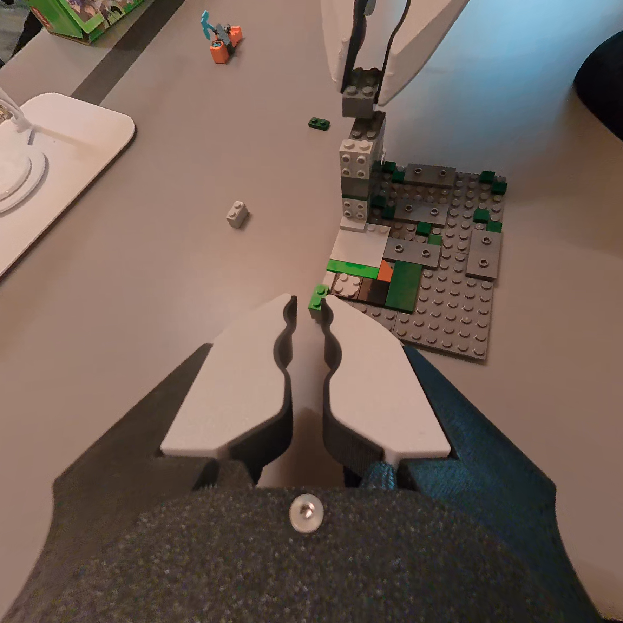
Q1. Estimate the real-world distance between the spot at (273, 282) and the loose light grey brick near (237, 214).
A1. approximately 5.9 cm

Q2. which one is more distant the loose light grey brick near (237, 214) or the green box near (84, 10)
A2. the green box

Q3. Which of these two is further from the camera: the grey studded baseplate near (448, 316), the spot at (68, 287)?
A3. the spot at (68, 287)

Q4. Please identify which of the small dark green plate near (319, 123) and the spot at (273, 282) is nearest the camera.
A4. the spot at (273, 282)

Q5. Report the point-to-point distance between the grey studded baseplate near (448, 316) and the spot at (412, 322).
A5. approximately 2.0 cm

